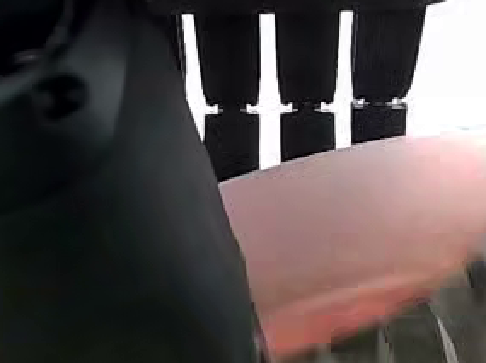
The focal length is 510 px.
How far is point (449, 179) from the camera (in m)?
0.100
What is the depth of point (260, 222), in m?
0.098
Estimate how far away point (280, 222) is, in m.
0.098
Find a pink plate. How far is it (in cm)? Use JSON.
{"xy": [372, 230], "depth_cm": 9.8}
